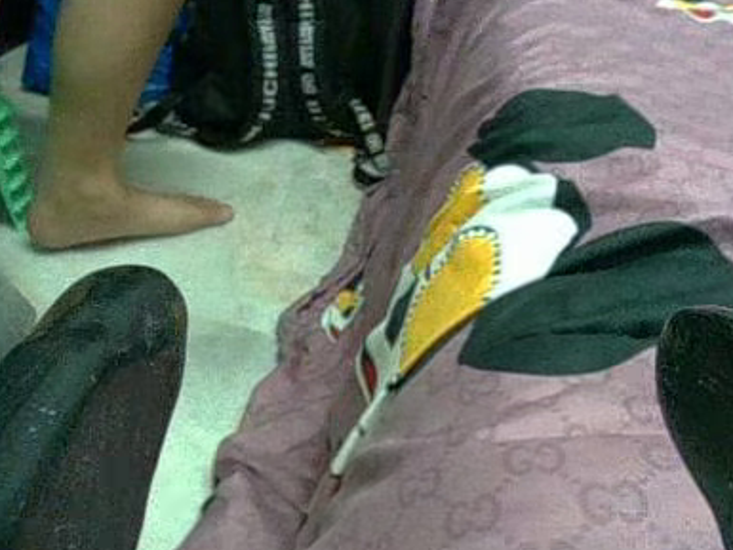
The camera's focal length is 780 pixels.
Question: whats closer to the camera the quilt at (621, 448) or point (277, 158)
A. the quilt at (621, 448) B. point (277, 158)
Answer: A. the quilt at (621, 448)

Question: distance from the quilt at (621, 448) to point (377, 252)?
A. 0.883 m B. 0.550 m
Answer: B. 0.550 m

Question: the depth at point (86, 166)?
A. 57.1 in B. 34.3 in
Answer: B. 34.3 in

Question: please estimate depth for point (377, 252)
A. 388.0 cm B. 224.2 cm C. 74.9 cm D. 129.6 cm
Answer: C. 74.9 cm

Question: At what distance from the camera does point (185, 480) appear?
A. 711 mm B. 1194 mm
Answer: A. 711 mm

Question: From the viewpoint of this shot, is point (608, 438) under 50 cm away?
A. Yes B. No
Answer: A. Yes

